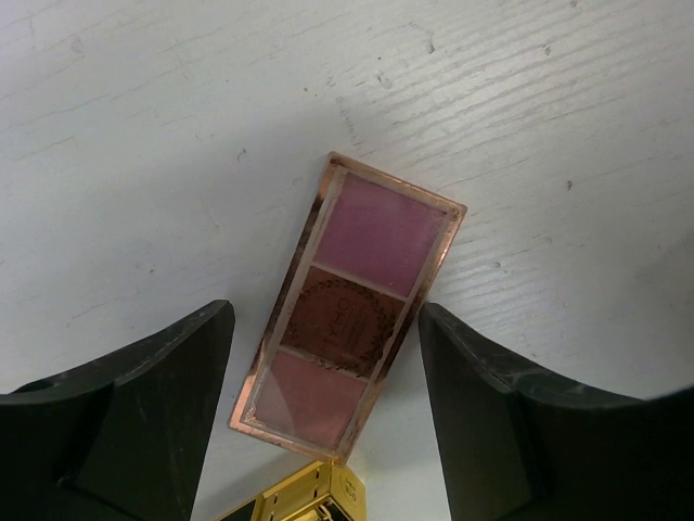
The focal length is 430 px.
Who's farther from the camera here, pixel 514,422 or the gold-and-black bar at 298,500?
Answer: gold-and-black bar at 298,500
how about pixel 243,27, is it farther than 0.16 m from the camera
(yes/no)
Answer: no
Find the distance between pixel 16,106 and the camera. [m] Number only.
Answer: 0.14
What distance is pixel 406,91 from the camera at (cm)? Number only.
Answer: 13
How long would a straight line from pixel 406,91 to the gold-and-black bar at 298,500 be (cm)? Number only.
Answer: 15
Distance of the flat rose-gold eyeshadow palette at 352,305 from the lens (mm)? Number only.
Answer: 146
